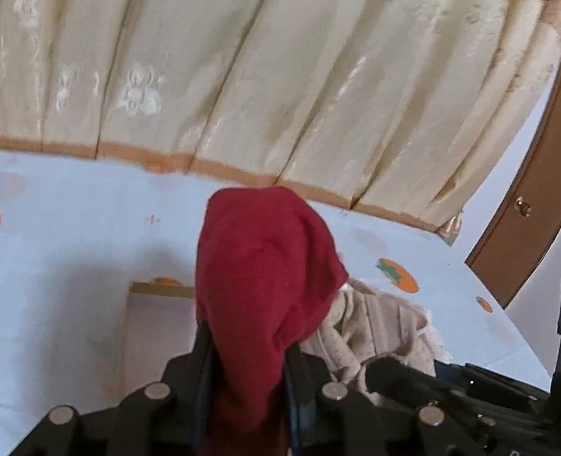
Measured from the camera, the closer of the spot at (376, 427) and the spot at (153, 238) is the spot at (376, 427).
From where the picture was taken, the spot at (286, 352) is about 9.6 centimeters away.
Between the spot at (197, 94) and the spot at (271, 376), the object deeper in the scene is the spot at (197, 94).
